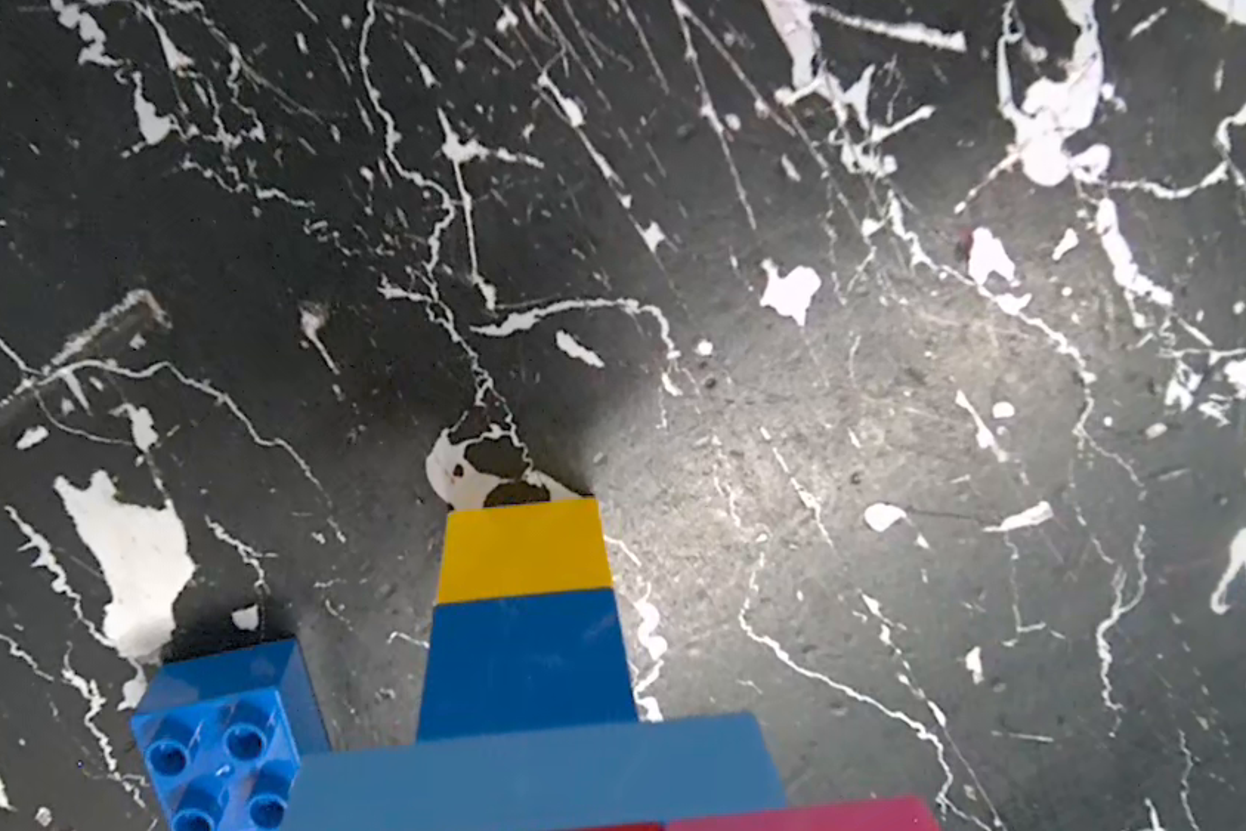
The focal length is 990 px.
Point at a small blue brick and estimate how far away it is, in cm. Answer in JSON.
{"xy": [569, 778], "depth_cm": 12.4}
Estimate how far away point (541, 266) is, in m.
0.19
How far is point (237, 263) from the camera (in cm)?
19.1
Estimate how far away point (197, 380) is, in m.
0.20
